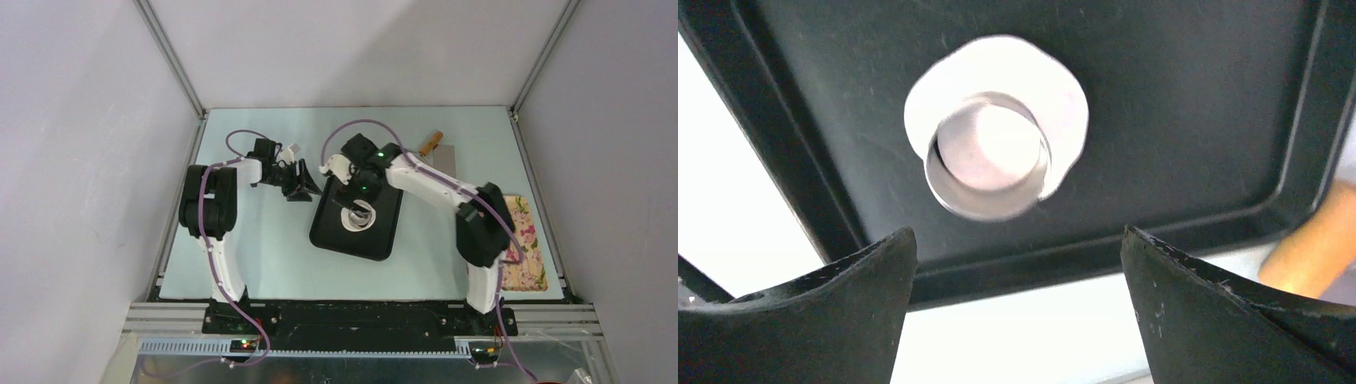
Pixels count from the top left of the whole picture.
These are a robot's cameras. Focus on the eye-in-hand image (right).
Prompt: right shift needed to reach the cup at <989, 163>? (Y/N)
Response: N

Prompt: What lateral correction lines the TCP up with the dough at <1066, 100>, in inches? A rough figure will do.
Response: 1 in to the right

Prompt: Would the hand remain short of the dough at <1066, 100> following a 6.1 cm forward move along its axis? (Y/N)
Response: Y

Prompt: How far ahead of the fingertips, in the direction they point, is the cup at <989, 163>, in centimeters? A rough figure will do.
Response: 7 cm

